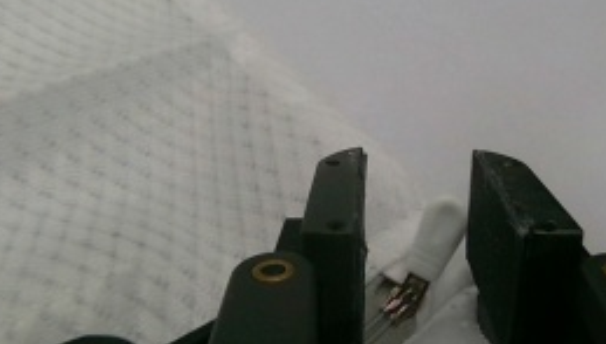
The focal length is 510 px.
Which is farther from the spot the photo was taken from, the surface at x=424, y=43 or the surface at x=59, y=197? the surface at x=424, y=43
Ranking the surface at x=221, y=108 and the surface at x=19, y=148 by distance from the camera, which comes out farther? the surface at x=221, y=108
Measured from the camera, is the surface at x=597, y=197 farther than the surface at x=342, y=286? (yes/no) yes
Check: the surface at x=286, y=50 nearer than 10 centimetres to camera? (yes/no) no
